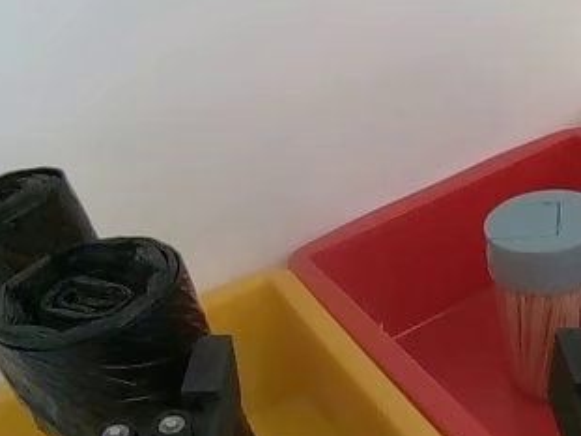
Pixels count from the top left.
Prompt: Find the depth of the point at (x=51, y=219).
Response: 0.240 metres

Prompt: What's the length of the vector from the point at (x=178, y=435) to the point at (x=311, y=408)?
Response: 0.229 metres

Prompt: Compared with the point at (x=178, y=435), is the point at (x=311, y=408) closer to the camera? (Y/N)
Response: N

